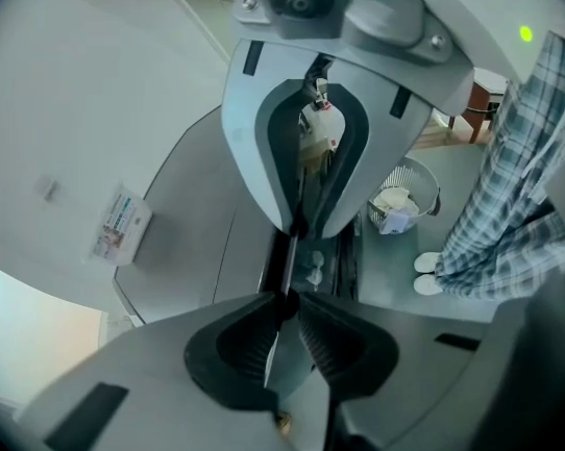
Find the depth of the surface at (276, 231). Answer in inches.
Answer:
4.8 in
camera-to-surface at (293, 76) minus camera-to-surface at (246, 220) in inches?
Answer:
-3.0 in
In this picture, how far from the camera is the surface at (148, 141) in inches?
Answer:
26.0 in
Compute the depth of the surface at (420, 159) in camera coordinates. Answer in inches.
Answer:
33.0 in
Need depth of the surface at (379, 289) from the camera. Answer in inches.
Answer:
26.7 in
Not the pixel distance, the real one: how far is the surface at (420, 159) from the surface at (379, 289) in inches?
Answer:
36.9 in
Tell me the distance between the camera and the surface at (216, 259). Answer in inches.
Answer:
5.5 in
